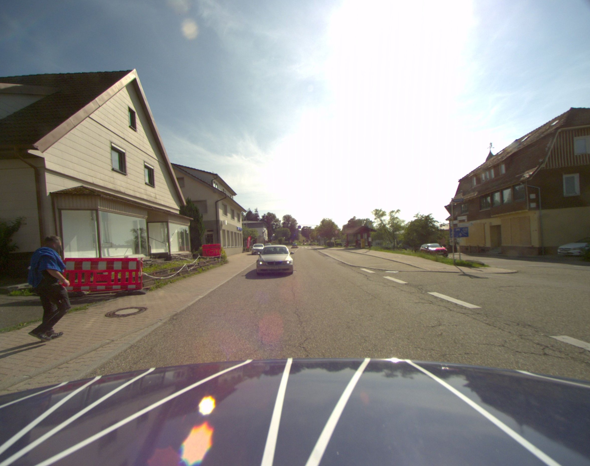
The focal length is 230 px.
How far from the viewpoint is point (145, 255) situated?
36.1ft

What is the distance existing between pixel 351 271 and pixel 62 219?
12736 mm

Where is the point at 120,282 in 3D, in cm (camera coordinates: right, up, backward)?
(-596, -169, -757)

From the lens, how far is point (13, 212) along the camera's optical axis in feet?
24.2

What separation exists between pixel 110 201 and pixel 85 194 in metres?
0.74

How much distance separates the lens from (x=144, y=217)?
11.1 metres

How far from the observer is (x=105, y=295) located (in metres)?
6.65

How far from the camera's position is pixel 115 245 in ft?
34.1

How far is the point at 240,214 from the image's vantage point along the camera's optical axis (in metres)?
35.1

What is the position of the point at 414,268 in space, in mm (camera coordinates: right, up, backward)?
(6495, -1951, -12595)

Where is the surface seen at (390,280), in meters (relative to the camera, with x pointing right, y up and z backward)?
(3.98, -2.03, -9.59)

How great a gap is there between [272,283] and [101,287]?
5.72 meters

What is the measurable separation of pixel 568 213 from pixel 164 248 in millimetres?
31779

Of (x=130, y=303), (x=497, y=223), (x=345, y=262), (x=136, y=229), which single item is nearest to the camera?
(x=130, y=303)

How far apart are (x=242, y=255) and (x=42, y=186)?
72.9ft

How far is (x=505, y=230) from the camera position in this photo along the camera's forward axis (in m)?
24.2

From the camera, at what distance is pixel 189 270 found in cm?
1203

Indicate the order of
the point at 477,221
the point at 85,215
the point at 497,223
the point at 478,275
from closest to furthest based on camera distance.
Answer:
the point at 85,215 < the point at 478,275 < the point at 497,223 < the point at 477,221

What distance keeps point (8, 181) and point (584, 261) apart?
94.7 feet

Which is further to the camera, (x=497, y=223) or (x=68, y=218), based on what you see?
(x=497, y=223)

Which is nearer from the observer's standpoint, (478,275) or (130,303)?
(130,303)

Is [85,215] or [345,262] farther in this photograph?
[345,262]

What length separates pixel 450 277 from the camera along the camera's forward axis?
1012cm
